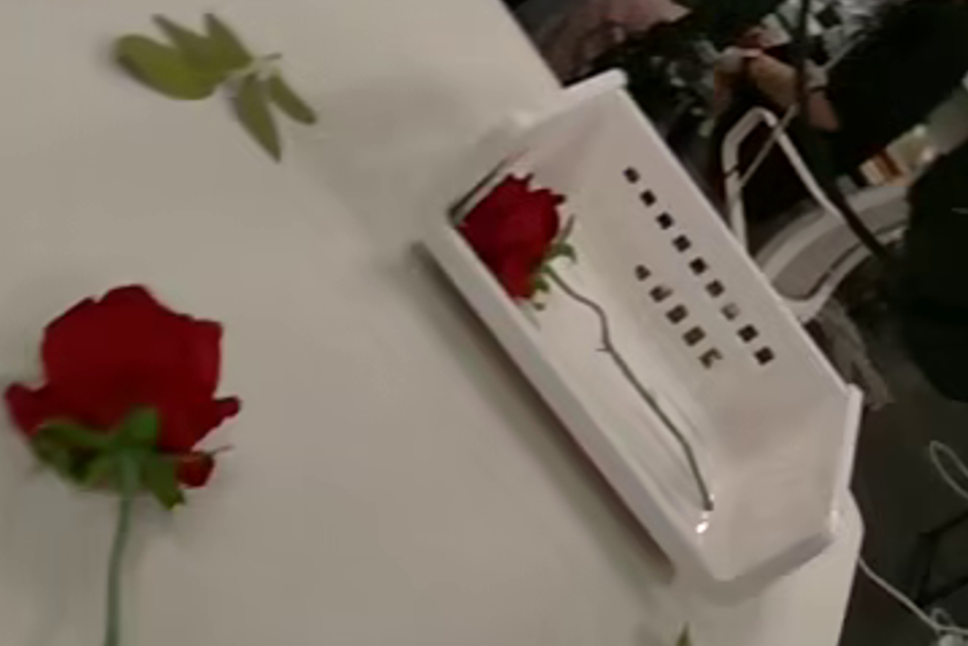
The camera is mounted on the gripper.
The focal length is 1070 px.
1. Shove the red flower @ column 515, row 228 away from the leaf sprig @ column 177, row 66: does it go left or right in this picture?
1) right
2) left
1
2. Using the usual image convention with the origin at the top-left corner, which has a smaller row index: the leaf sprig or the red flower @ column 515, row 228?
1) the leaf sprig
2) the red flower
1
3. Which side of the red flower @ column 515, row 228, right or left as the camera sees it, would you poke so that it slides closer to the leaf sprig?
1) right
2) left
1
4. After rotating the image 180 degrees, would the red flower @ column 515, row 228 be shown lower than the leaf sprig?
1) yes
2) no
2
